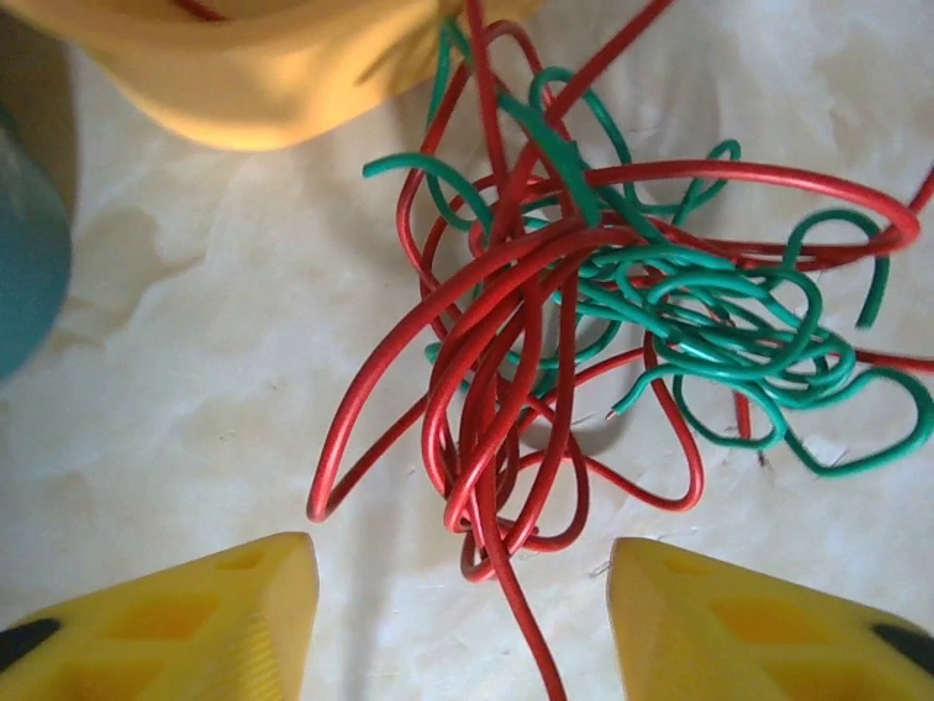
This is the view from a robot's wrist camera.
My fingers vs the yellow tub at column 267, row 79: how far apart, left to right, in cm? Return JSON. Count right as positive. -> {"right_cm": -4.0}
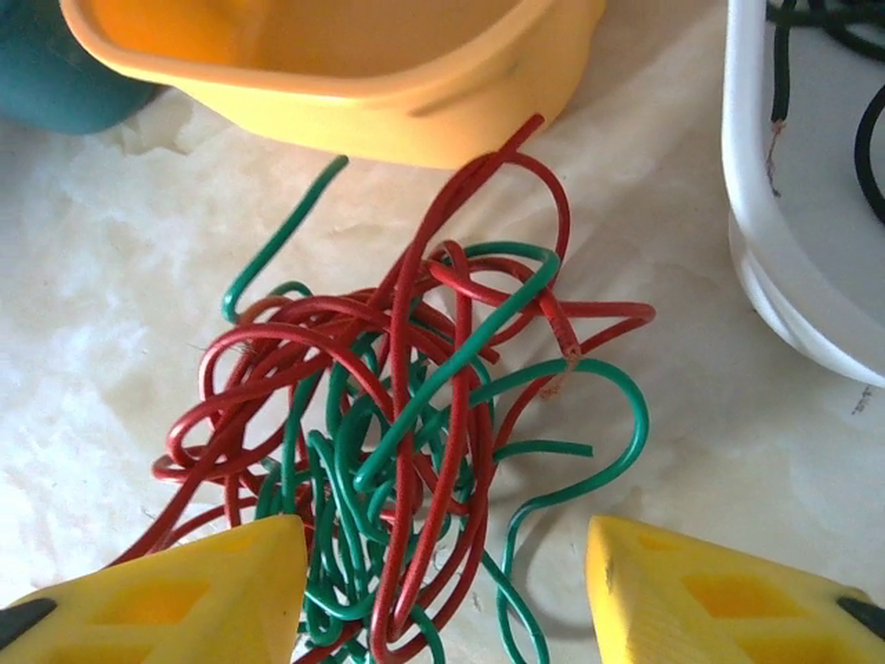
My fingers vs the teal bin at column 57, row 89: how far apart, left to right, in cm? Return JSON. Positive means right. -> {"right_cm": -14.9}
